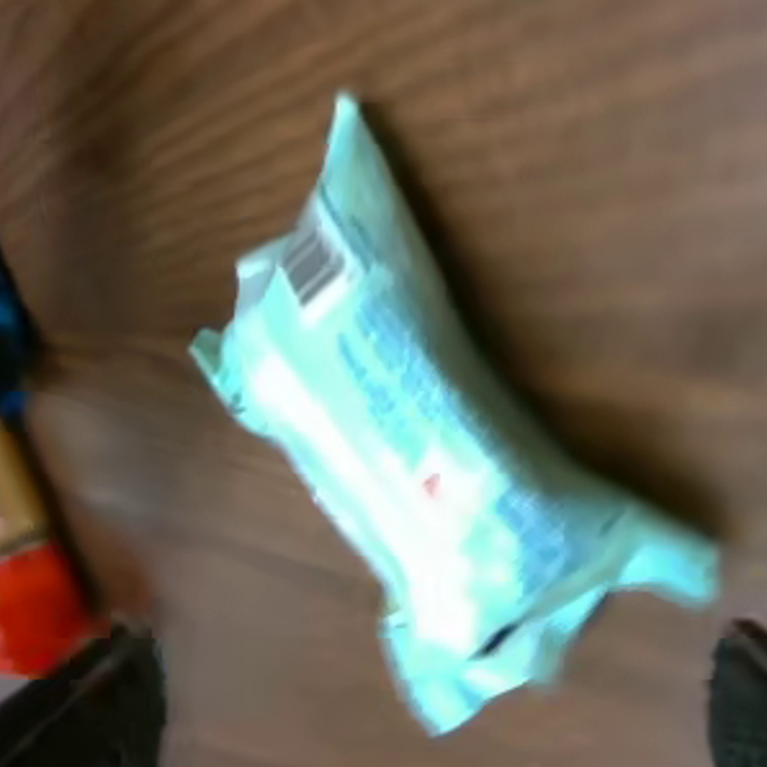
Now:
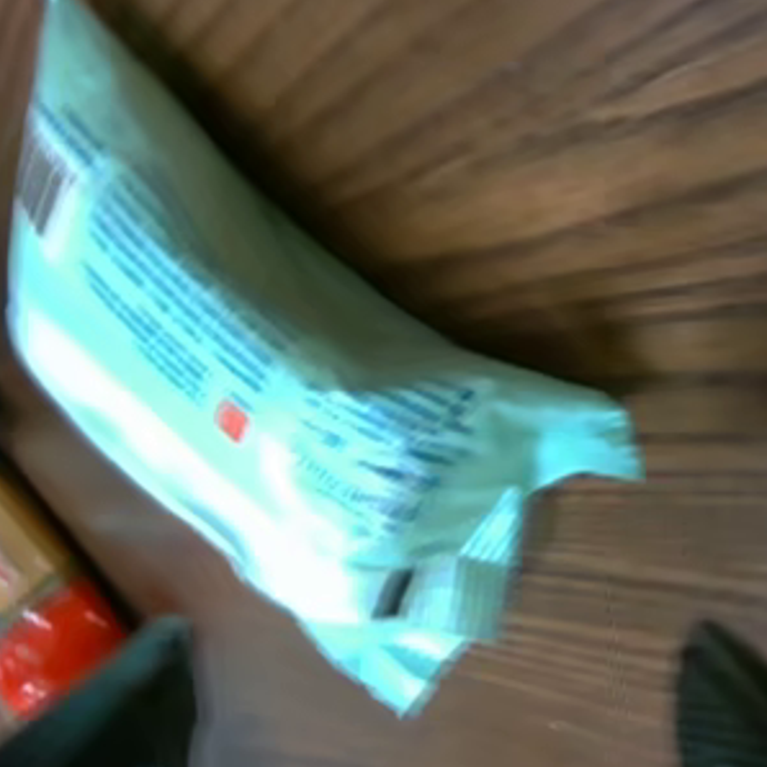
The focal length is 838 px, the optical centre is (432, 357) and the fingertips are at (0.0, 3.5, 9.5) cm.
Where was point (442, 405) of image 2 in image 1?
[601, 519]
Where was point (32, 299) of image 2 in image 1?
[271, 343]
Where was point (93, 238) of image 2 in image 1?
[358, 323]
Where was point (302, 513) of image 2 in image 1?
[466, 566]
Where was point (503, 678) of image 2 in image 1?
[503, 723]
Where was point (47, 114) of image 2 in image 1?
[334, 215]
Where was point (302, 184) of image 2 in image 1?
[494, 318]
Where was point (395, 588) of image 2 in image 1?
[495, 635]
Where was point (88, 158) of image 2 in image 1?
[366, 263]
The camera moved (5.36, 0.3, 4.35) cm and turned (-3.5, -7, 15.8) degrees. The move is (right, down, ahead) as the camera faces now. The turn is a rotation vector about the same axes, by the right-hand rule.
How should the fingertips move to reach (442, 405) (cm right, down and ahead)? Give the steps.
Match in image 1: (601, 519)
Lens distortion: small
With the camera's turn undone = (601, 519) rotated by (3.5, 7, -15.8) degrees = (740, 404)
Disparity in x = 740 - 442 = 298 px
Pixels from centre = 740 - 432 = 308 px
Depth = (focal length * move right - pixels from centre * move ahead) / disparity = (838 * 5.36 - 308 * 4.35) / 298 = (4491.68 - 1339.8) / 298 = 3151.88 / 298 = 10.6 cm
Right of the camera = (x - centre x) * depth / focal length = (442 - 432) * 10.6 / 838 = 0.1 cm
Down from the camera = (y - centre y) * depth / focal length = (405 - 357) * 10.6 / 838 = 0.6 cm
Offset = (right, down, depth) - fingertips = (0.1, 0.6, 10.6) - (0.0, 3.5, 9.5) = (0.1, -2.9, 1.1) cm
If I closed now, would that point be between the fingertips? no
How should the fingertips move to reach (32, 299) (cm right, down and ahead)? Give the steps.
Match in image 1: (271, 343)
Lens distortion: small
With the camera's turn undone = (271, 343) rotated by (3.5, 7, -15.8) degrees = (369, 323)
Disparity in x = 369 - 32 = 337 px
Pixels from centre = 369 - 432 = -63 px
Depth = (focal length * move right - pixels from centre * move ahead) / disparity = (838 * 5.36 - (-63) * 4.35) / 337 = (4491.68 - (-274.05)) / 337 = 4765.73 / 337 = 14.1 cm
Right of the camera = (x - centre x) * depth / focal length = (32 - 432) * 14.1 / 838 = -6.7 cm
Down from the camera = (y - centre y) * depth / focal length = (299 - 357) * 14.1 / 838 = -1.0 cm
Offset = (right, down, depth) - fingertips = (-6.7, -1.0, 14.1) - (0.0, 3.5, 9.5) = (-6.7, -4.5, 4.6) cm
If I closed now, would that point be between the fingertips? no
